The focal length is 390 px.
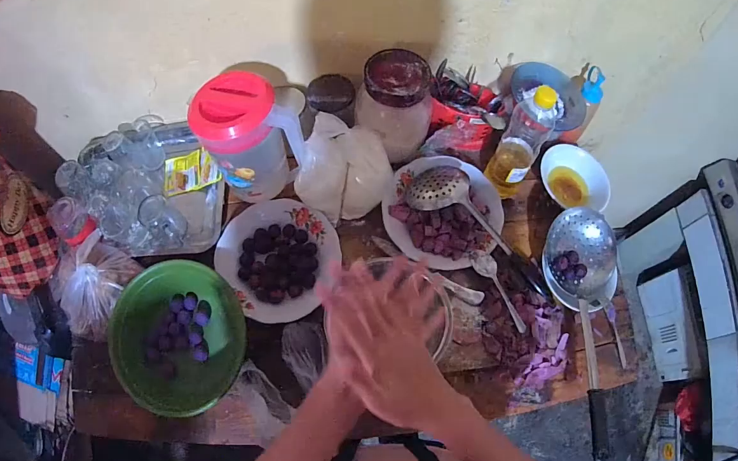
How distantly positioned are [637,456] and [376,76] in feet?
5.980

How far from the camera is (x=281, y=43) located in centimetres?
58.5

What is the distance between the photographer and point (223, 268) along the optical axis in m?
0.627

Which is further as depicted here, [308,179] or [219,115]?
[308,179]

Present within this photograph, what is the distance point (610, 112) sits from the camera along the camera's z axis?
2.589ft

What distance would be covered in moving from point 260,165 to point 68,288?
403 millimetres

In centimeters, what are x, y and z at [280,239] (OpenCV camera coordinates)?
(-15.0, 1.4, 65.0)

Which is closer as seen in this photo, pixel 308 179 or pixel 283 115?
pixel 283 115

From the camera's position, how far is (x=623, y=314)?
25.24 inches

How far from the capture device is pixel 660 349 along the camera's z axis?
4.348ft

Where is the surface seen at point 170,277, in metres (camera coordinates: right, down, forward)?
(-0.332, 0.076, 0.593)

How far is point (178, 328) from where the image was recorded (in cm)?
59.3

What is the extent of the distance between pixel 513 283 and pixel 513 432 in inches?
36.82

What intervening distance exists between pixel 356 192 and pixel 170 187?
14.87 inches

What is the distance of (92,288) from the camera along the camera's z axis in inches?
20.85

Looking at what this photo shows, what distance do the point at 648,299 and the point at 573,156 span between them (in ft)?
3.766

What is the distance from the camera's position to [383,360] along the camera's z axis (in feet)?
1.023

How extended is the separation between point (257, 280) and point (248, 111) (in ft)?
0.897

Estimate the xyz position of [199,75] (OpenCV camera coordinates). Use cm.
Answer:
(-30.1, -28.1, 61.6)

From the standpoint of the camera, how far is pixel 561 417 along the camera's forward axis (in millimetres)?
1247
